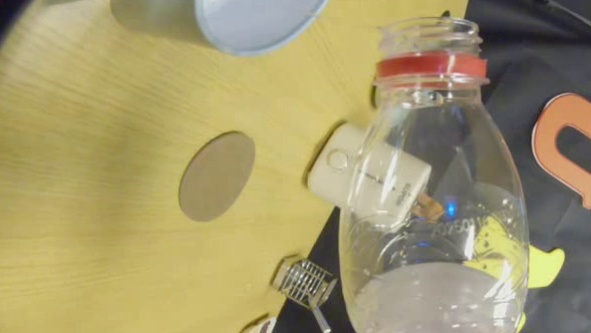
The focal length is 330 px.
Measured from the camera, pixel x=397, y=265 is 0.08 m away.
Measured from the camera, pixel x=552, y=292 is 0.63 m away.
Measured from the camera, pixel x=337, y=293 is 0.78 m away.
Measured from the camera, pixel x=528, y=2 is 0.75 m away.
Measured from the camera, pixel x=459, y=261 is 0.07 m away.
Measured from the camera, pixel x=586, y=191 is 0.65 m away.
